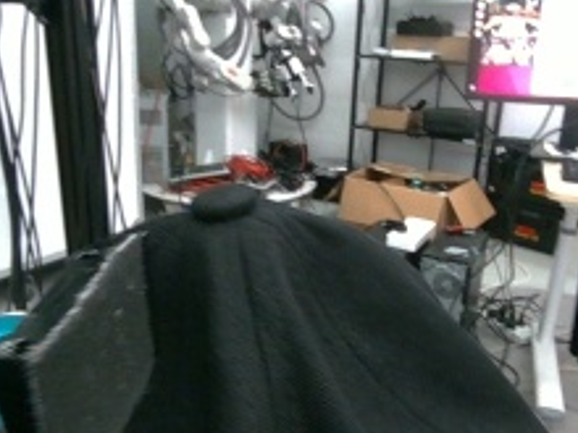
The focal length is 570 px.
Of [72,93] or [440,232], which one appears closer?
[72,93]

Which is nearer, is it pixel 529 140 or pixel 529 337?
pixel 529 337

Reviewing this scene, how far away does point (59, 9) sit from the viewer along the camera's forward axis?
4.065ft

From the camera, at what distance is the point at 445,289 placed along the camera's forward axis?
66.30 inches

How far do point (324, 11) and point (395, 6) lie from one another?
41.8 cm

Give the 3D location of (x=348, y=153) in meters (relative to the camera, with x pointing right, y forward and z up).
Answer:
(0.344, 3.310, 0.361)

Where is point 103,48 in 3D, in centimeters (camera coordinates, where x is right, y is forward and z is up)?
(-41.8, 132.1, 38.0)

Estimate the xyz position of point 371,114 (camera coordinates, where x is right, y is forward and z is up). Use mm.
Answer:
(462, 3191, 566)

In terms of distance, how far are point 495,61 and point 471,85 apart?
0.280ft

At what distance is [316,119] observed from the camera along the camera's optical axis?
11.680ft

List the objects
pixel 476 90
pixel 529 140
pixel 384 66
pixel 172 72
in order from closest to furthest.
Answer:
pixel 476 90, pixel 529 140, pixel 172 72, pixel 384 66

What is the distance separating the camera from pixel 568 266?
1.67 meters

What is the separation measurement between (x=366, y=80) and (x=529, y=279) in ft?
5.26

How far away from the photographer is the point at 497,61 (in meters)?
1.55

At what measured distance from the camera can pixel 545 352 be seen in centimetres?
168.3

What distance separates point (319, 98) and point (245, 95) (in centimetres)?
55.0

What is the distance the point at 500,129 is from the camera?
309.4cm

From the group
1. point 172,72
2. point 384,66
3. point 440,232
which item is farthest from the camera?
point 384,66

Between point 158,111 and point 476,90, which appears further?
point 158,111

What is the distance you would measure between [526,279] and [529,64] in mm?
1189

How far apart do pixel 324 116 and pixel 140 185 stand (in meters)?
1.30

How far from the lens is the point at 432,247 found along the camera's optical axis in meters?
1.74

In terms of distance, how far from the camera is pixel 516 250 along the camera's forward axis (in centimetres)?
277.0
